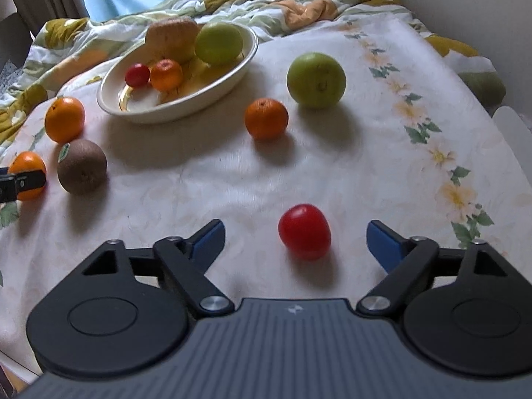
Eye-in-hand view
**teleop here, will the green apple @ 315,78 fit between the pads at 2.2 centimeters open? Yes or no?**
No.

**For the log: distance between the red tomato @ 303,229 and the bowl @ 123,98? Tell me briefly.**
Best guess: 28 centimeters.

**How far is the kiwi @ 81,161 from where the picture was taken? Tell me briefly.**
About 18 centimeters.

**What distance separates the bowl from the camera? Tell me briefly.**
Maybe 28 centimeters.

